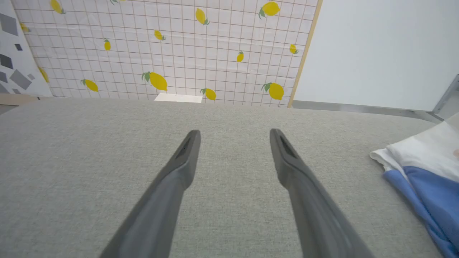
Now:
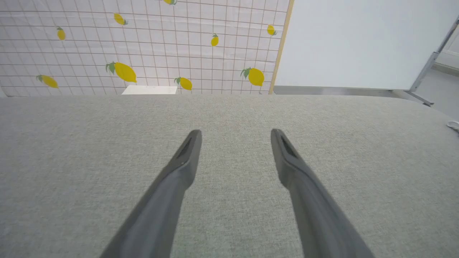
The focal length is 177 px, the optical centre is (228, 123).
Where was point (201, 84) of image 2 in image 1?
[224, 95]
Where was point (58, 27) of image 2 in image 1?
[105, 39]
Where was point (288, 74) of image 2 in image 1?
[307, 90]
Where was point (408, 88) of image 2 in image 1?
[431, 109]
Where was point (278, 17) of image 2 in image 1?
[300, 38]
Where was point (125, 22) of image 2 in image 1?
[163, 38]
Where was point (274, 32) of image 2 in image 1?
[296, 51]
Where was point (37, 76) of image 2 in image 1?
[81, 80]
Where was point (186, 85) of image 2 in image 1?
[210, 96]
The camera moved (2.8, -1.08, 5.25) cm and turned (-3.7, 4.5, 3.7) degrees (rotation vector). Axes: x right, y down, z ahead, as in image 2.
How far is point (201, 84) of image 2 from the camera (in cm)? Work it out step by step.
Same point in image 1: (224, 95)
Lens distortion: small
Without the rotation = (224, 95) rotated by (3.7, -4.5, -3.7) degrees = (208, 84)
Disparity in x = 208 - 201 = 7 px, too small to triangulate
Estimated depth: about 86.1 cm
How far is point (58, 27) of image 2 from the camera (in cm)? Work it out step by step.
Same point in image 1: (105, 39)
Lens distortion: too large to triangulate
Estimated depth: about 65.1 cm
